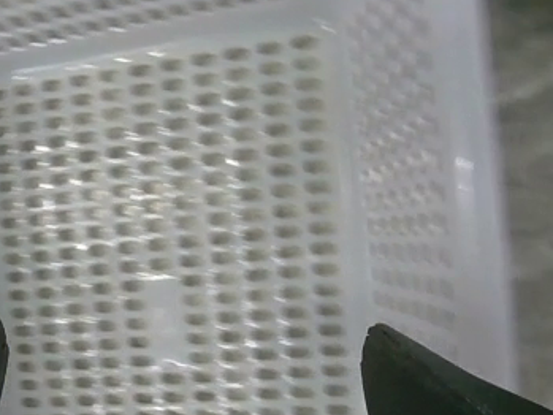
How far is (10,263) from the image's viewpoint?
12.17 inches

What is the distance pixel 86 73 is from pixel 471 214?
20.3 centimetres

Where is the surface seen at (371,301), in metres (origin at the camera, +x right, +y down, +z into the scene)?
(0.042, 0.043, 0.285)

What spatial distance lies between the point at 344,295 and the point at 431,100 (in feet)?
0.364

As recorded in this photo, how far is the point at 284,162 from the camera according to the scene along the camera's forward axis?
29.6 cm

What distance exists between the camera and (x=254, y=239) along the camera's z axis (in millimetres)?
298

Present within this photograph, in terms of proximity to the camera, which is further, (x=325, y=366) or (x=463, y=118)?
(x=325, y=366)

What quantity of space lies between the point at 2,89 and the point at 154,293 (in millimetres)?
132

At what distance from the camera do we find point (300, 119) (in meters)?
0.295

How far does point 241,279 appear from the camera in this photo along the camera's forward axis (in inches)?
11.67

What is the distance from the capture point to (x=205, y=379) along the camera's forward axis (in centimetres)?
29.8

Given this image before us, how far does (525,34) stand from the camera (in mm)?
291

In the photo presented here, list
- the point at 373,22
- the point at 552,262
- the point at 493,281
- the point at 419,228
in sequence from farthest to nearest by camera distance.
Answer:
the point at 552,262, the point at 373,22, the point at 419,228, the point at 493,281

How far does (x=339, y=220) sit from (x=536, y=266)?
8.8 cm

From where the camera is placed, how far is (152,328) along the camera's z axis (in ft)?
0.984

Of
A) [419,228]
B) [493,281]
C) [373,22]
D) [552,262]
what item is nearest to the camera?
[493,281]

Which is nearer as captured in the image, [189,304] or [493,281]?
[493,281]

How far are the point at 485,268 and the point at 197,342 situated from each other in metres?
0.154

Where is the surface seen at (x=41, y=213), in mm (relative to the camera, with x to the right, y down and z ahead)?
(-120, 3, 307)

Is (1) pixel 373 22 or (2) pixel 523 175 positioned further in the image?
(2) pixel 523 175

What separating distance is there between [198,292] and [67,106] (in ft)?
0.374

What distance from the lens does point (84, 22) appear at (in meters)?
0.286

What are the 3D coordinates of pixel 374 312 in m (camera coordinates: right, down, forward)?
(0.043, 0.048, 0.284)
